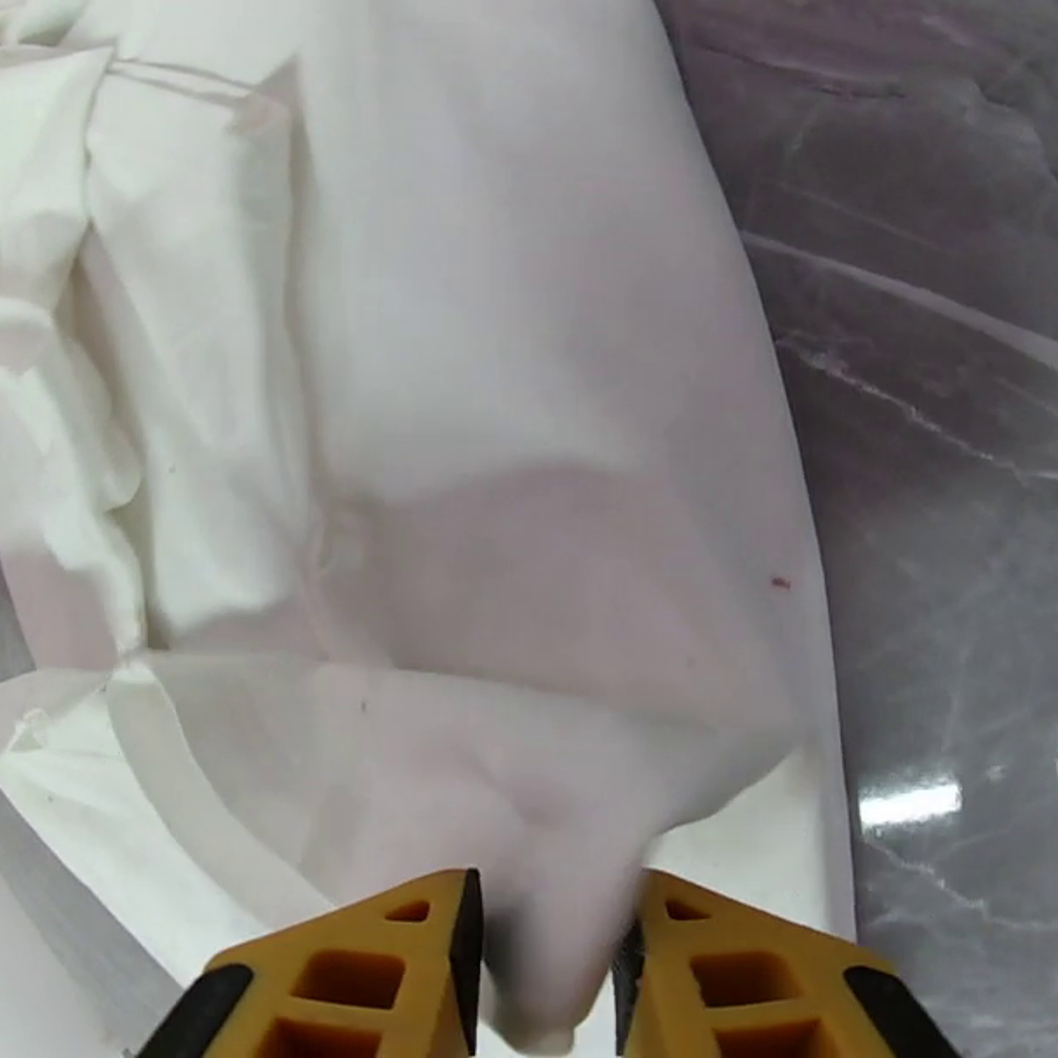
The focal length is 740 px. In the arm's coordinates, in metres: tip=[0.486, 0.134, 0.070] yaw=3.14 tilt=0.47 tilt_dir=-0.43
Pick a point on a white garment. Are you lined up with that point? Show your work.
White garment: at (352, 324)
Spot straight below the gripper: (562, 898)
Offset right in the image ≈ -0.067 m
Offset up in the image ≈ 0.074 m
Image right, in the arm's axes = (cos(yaw), sin(yaw)) = (cos(3.14), sin(3.14)) = (-1.000, 0.002)
Image up, in the arm's axes = (-sin(yaw), cos(yaw)) = (-0.002, -1.000)
Move = offset right × image right + offset up × image up = -0.067 × (-1.000, 0.002) + 0.074 × (-0.002, -1.000) = (0.067, -0.074) m
Goal = tip + move = (0.486, 0.134) + (0.067, -0.074) = (0.553, 0.060) m
Distance to move = √(0.067² + (-0.074)²) = 0.100 m
Lined up (within 0.02 m)? 0.100 ≥ 0.02, so no
